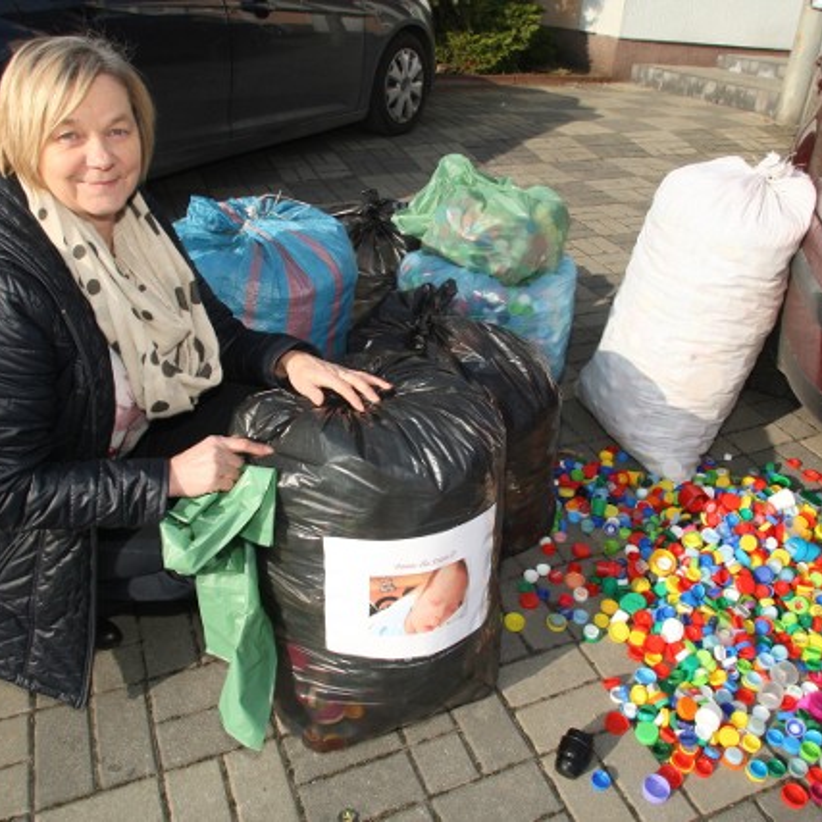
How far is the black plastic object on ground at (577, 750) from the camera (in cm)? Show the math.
Opposite edges: (572, 727), (572, 779)
Real span: about 12.3 cm
Apparent span = 779 - 727 = 52 px
Focal length: about 790 px
Depth = focal length * real span / apparent span = 790 * 12.3 / 52 = 186.9 cm
